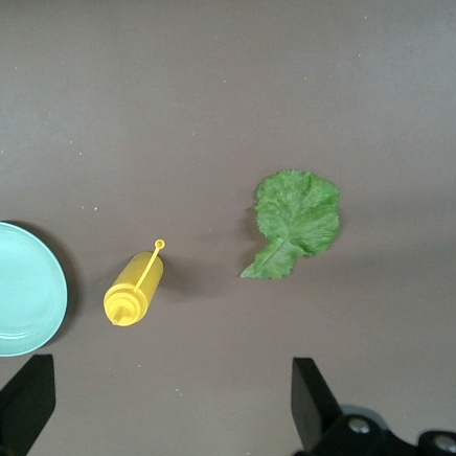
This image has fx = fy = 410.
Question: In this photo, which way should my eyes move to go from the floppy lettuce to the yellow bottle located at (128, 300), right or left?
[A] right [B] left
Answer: B

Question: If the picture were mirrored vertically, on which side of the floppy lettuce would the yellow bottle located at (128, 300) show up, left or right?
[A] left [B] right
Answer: A

